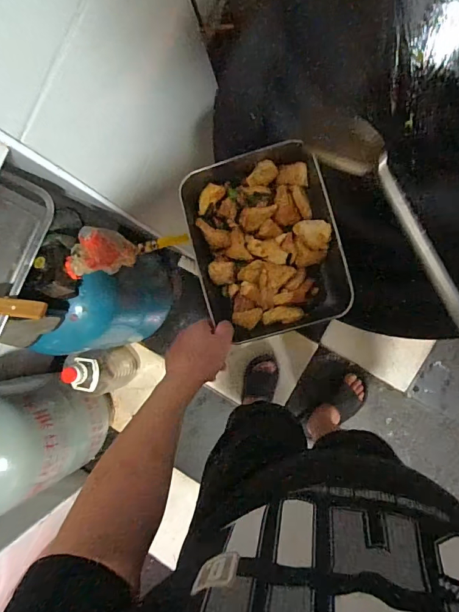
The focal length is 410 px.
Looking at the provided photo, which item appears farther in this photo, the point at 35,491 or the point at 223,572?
the point at 35,491

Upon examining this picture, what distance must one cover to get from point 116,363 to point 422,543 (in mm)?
1133

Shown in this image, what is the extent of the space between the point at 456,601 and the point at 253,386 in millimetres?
1045

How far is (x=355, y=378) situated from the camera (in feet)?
4.034

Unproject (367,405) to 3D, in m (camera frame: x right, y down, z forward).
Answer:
(0.417, 0.299, 1.234)

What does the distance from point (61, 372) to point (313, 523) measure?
94.1cm

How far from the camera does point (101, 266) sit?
2.474 feet

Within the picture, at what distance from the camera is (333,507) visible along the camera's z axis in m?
0.310

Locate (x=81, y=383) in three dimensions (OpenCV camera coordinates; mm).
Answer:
(-407, 213, 1129)

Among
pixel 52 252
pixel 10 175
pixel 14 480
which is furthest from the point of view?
pixel 14 480

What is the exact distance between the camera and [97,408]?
1254 mm

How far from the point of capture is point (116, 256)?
2.480 feet

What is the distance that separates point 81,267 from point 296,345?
0.723m

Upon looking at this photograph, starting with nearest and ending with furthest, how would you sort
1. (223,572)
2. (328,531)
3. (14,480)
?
(223,572) → (328,531) → (14,480)

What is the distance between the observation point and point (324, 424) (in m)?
1.194

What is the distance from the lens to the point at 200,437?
1.306 metres

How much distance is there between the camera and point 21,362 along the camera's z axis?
1060 mm

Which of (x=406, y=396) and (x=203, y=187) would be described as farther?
(x=406, y=396)

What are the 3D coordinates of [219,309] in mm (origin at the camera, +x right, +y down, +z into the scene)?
(-15, 5, 600)

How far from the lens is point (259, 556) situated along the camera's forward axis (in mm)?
270

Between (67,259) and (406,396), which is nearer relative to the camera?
(67,259)

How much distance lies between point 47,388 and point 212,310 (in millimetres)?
697

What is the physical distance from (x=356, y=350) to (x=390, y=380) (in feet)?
0.438
